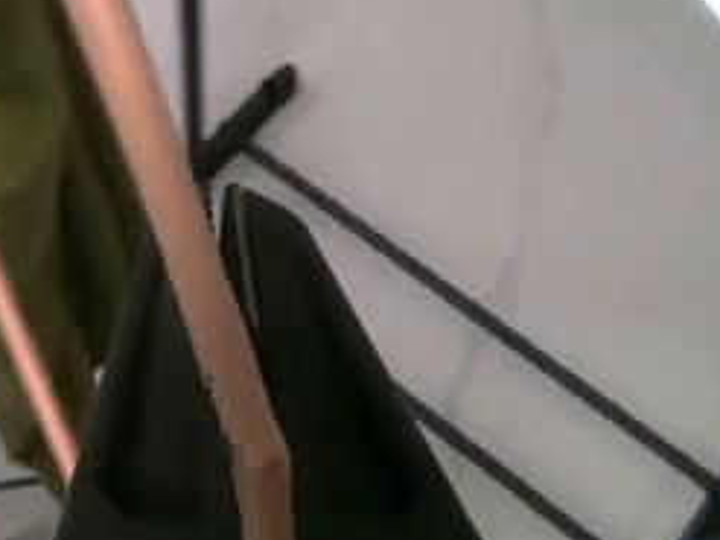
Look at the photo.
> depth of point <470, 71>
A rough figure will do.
Approximately 1.4 m
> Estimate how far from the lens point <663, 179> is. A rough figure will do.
Approximately 1.3 m
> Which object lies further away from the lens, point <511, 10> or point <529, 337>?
Point <511, 10>
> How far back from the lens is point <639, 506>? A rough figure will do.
Approximately 1.2 m
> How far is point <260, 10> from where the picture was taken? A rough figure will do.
Approximately 1.4 m
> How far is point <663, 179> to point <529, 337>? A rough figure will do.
Approximately 0.3 m
